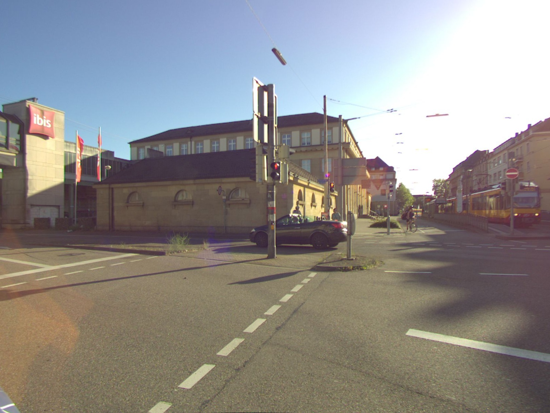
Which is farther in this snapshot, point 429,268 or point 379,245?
point 379,245

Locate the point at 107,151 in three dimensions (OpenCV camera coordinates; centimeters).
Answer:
(-2424, -763, 4794)

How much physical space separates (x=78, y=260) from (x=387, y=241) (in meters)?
13.2

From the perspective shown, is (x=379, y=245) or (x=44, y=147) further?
(x=44, y=147)

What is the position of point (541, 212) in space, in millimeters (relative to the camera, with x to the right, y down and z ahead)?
(20253, 478, 27665)

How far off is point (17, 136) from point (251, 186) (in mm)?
25424

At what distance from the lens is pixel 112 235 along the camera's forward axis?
23.5 meters

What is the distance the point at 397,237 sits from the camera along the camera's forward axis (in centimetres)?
1950

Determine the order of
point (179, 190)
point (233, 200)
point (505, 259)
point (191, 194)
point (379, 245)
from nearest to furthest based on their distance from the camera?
point (505, 259)
point (379, 245)
point (233, 200)
point (179, 190)
point (191, 194)

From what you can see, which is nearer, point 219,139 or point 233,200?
point 233,200

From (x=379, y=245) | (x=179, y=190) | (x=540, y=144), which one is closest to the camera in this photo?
(x=379, y=245)

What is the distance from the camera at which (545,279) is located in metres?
6.80

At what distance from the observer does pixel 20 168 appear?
29.1 m

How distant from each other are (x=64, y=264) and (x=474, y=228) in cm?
2507

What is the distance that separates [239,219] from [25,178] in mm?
21458

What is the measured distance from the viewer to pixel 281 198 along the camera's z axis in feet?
69.8

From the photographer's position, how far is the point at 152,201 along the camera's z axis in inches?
958

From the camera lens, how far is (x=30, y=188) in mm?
29648

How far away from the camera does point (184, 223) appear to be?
23.5 metres

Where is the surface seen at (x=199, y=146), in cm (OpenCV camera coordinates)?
(-1208, -927, 5368)

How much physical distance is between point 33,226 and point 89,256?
81.2 feet

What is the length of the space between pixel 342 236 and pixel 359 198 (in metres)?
55.8

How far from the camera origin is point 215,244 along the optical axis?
1569 cm
